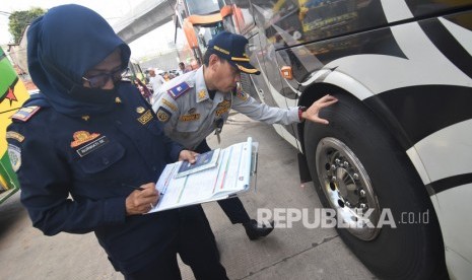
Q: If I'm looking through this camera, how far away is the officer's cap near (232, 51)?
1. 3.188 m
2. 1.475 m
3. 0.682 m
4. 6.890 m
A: 2
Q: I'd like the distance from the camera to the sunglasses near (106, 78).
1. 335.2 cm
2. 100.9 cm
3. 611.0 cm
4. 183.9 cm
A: 2
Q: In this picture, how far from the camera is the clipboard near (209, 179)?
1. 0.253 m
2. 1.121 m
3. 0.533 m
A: 2
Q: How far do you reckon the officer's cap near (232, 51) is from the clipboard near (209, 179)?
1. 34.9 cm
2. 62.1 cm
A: 2
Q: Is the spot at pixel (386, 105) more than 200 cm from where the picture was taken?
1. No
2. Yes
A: 1
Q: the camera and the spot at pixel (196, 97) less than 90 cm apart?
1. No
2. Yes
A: 1
